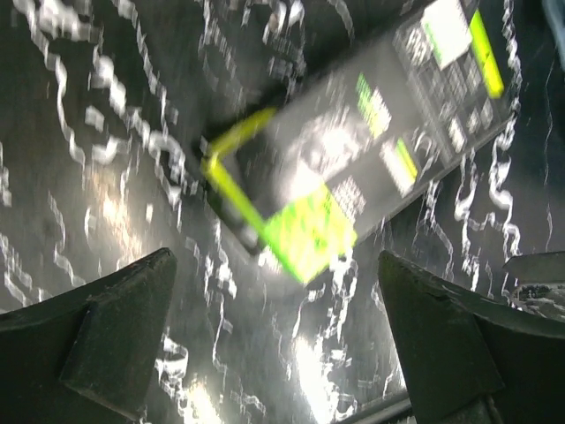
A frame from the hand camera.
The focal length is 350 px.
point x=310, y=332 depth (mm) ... 303
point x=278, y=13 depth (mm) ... 225
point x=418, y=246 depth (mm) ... 310
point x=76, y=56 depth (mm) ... 202
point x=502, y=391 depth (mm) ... 70
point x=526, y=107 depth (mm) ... 300
